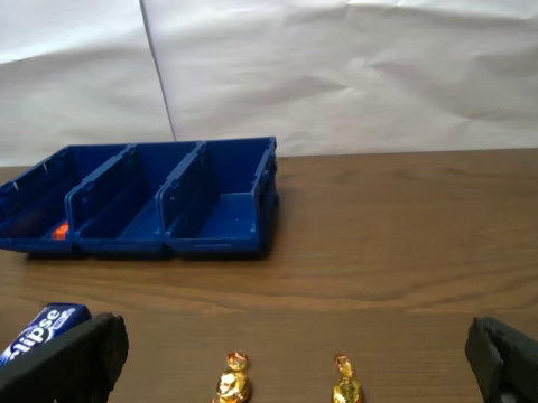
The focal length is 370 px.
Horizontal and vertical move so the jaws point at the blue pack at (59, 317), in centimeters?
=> 20.0 centimeters to the left; 14.8 centimeters down.
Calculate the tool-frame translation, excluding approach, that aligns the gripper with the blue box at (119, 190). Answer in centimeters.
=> 22.1 centimeters to the left; 11.7 centimeters down.
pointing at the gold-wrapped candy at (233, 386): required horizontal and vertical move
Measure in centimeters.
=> 4.7 centimeters to the left; 15.1 centimeters down.
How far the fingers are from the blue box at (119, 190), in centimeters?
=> 40.0 centimeters.
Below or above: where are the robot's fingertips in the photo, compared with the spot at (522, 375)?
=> Above.
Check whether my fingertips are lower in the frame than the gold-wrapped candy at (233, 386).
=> No.
